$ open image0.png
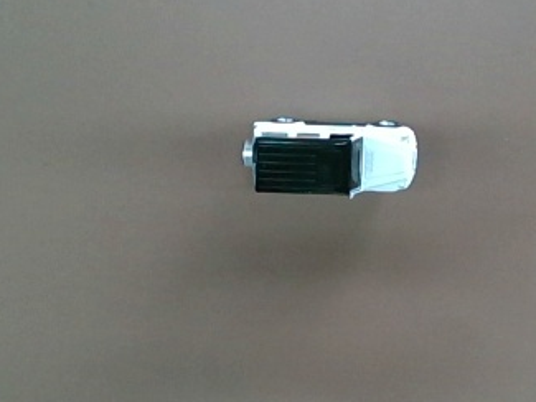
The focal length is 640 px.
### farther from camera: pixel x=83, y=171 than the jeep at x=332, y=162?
Yes.

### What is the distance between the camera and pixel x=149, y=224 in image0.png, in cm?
54.9 centimeters.

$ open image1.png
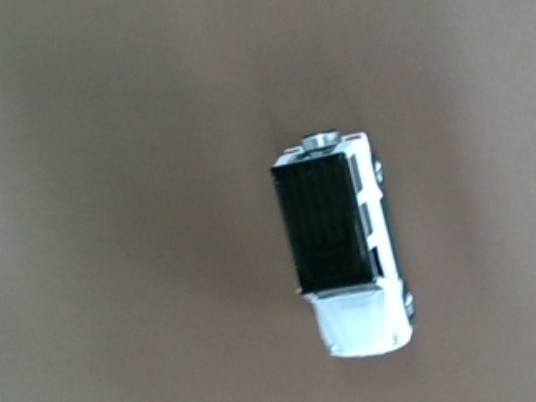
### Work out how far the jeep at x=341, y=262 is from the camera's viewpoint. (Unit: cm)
32.7 centimeters.

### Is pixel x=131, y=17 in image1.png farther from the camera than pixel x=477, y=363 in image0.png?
No.

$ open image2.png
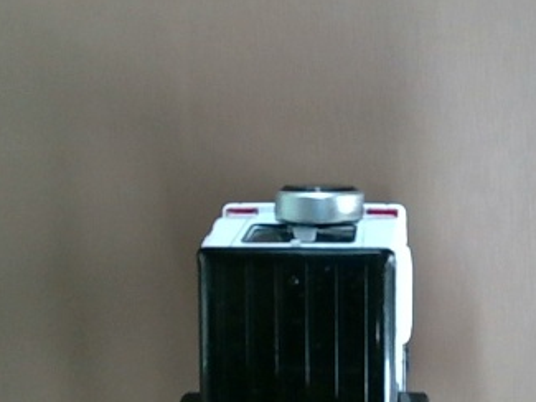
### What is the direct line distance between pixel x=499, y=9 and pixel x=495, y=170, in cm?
4.4 centimeters.

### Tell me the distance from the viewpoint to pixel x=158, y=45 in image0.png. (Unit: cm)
50.1 centimeters.

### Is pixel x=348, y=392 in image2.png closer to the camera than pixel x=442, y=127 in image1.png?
Yes.

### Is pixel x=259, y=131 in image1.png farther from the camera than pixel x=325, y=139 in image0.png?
No.

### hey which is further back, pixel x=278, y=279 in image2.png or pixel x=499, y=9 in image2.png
Pixel x=499, y=9 in image2.png.

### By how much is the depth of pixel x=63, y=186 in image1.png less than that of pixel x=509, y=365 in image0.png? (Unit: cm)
11.2 centimeters.

